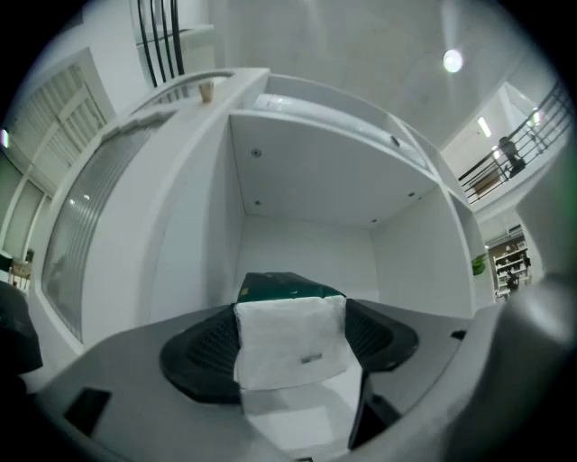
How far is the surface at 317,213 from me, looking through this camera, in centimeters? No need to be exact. 33cm
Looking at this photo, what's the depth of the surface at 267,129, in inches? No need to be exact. 6in
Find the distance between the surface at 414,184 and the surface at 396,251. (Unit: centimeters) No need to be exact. 17cm
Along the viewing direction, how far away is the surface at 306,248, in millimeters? 337mm
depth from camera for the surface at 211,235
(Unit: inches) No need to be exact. 6in
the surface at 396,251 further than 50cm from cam no
